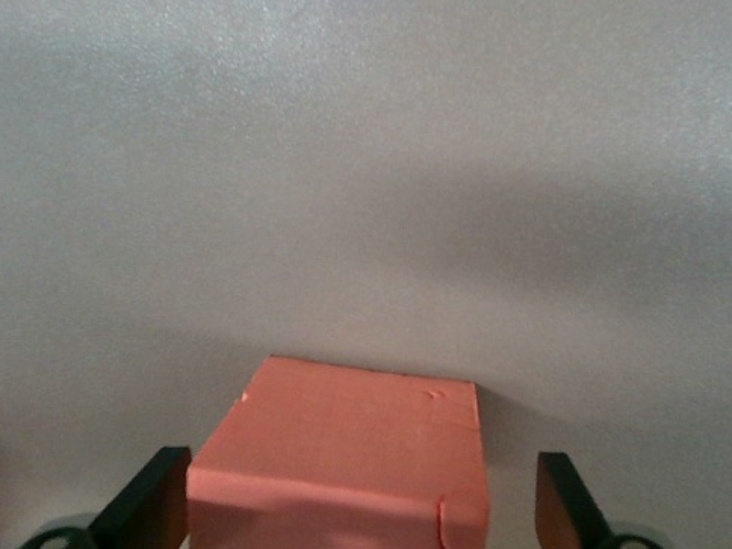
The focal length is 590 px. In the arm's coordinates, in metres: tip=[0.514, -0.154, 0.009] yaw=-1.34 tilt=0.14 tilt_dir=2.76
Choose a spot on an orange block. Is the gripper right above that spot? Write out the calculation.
Orange block: at (345, 498)
Going straight down, the gripper lands at: (365, 482)
Offset right in the picture ~ 0.003 m
Offset up in the picture ~ 0.025 m (as if seen from straight overhead; perspective puts the point's pixel below the landing spot)
Picture right, in the arm's axes = (cos(yaw), sin(yaw)) = (cos(-1.34), sin(-1.34)) = (0.229, -0.973)
Picture up, in the arm's axes = (-sin(yaw), cos(yaw)) = (0.973, 0.229)
Move = offset right * picture right + offset up * picture up = 0.003 * (0.229, -0.973) + 0.025 * (0.973, 0.229) = (0.025, 0.003) m
New position = tip + move = (0.514, -0.154) + (0.025, 0.003) = (0.539, -0.151) m
Distance to move = sqrt(0.025**2 + 0.003**2) = 0.025 m
Lined up (within 0.02 m)? 0.025 >= 0.02, so no
